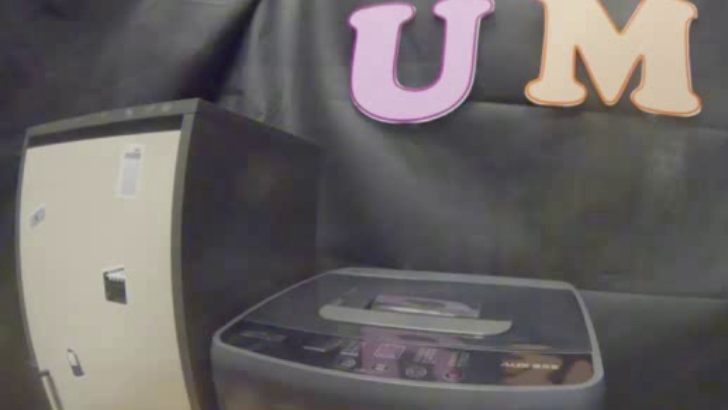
Give me the depth of the spot at pixel (x=313, y=216). Use metres. A rough figure will do.
0.71 m or so.
what is distance of the spot at pixel (x=441, y=100) to the camera
Use metres. A rough figure will do.
The depth is 0.84 m.
depth from camera for the spot at pixel (x=704, y=31)
Use metres. A rough figure will do.
It's about 0.65 m away.
Which is nearer to the camera, would you say: the spot at pixel (x=600, y=35) or the spot at pixel (x=207, y=13)?
The spot at pixel (x=600, y=35) is closer to the camera.
distance camera the spot at pixel (x=392, y=155)
Use metres. A rough figure will do.
Depth: 0.89 m.
How far is the spot at pixel (x=441, y=100) from the spot at pixel (x=600, y=35) (metres)? A rough figure will do.
Somewhere around 0.32 m.
what is distance between the spot at pixel (x=313, y=216) and the spot at pixel (x=427, y=73)
Use metres. A rough figure will do.
Somewhere around 0.39 m.
